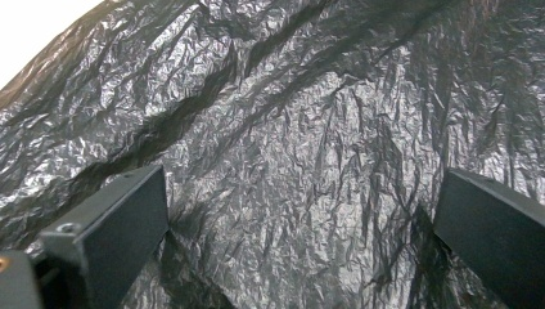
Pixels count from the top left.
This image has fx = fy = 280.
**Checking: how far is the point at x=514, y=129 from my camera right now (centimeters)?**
12.3 centimeters

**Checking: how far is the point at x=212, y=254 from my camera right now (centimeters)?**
10.7 centimeters

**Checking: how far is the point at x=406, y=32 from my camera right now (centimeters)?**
15.3 centimeters

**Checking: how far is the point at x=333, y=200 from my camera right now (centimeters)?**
11.6 centimeters

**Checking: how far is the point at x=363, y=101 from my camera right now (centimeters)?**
13.5 centimeters

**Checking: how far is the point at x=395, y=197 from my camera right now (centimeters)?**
11.5 centimeters

